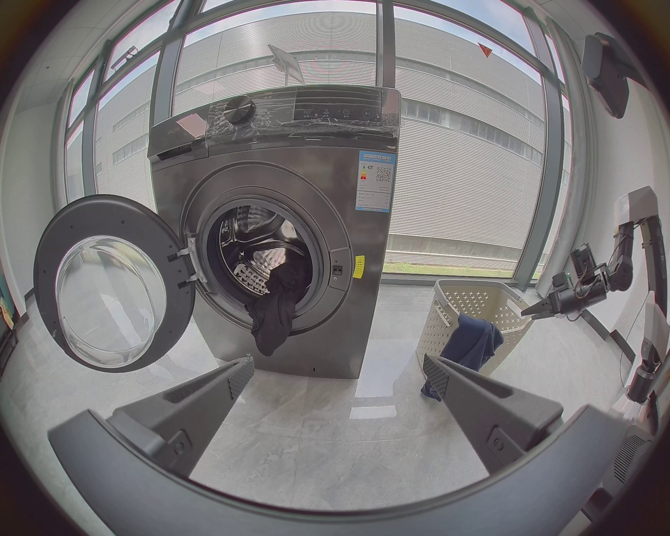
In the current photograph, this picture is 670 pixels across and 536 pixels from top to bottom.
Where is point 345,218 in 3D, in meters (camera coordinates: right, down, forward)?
(0.022, -0.095, 0.345)

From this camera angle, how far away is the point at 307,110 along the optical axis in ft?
0.824

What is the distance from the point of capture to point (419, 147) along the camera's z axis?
91.4cm

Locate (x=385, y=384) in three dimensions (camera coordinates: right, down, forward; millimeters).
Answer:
(192, 445, 599)

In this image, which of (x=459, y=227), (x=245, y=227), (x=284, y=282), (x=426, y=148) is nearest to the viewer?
(x=284, y=282)

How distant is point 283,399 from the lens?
53.1cm

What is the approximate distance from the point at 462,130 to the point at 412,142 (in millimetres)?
376

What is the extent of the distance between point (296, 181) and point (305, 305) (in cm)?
29.5

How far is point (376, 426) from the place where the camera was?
0.455 m

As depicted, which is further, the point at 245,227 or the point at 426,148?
the point at 426,148

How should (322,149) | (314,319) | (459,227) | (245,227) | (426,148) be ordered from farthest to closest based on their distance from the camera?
(459,227) > (426,148) > (245,227) > (314,319) > (322,149)

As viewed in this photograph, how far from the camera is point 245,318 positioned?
49.5 cm

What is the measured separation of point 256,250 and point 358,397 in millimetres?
694

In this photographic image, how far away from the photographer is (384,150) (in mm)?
283

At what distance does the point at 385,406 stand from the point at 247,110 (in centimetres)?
88.1

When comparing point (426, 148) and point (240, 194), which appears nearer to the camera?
point (240, 194)

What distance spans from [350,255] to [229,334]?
0.479 m

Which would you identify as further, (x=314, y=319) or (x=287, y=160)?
(x=314, y=319)

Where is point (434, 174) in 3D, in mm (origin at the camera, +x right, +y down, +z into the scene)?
(637, -592, 983)

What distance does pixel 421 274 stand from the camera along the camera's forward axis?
1295 millimetres

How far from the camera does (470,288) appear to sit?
62.5cm

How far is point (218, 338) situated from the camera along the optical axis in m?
0.549

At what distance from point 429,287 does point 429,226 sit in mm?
439
